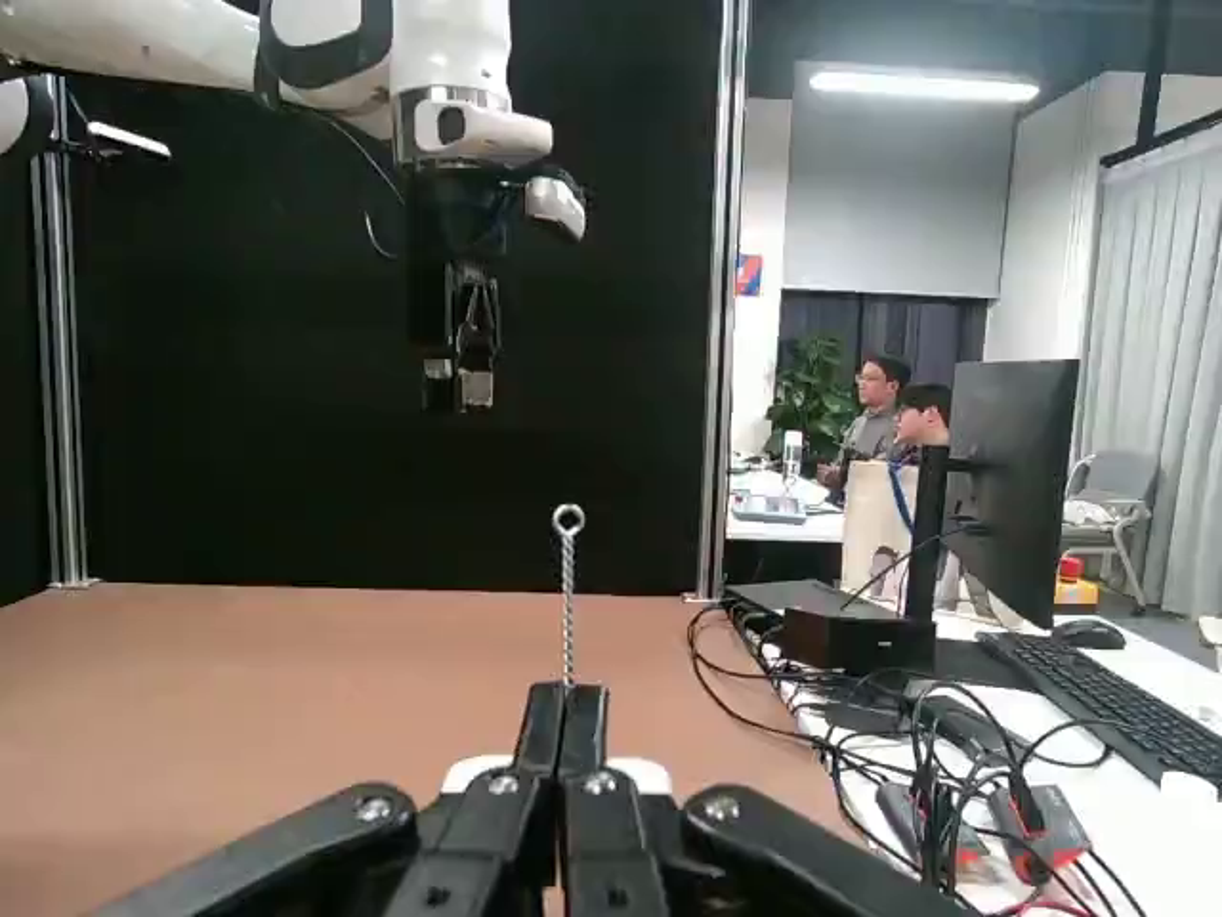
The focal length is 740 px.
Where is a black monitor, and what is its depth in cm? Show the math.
Pixel: (990, 495)
Endpoints: (981, 584), (1005, 362)
Apparent size = sqrt((1005 - 981)^2 + (584 - 362)^2) = 223 px
Physical size ≈ 31.6 cm
Distance from the camera = focal length * physical size / apparent size = 740 * 31.6 / 223 = 104.9 cm
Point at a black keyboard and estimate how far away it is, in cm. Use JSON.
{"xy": [1165, 740], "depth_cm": 84.2}
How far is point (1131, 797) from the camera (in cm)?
75.4
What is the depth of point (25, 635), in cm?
105.5
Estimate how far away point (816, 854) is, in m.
0.092
